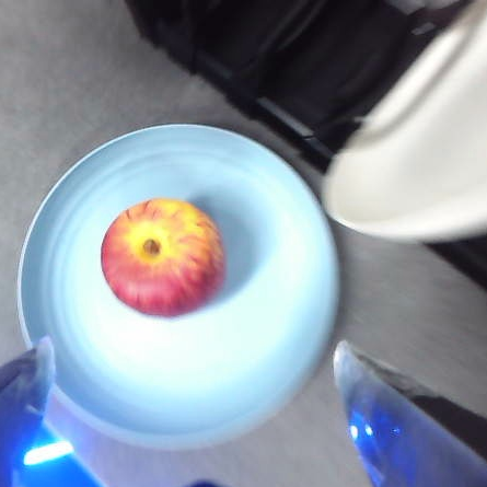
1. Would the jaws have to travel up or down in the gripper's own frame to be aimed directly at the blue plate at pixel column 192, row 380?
down
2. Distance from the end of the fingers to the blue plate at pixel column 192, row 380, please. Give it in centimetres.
18.4 cm
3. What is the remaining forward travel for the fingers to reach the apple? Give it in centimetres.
12.4 cm
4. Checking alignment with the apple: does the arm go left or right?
left
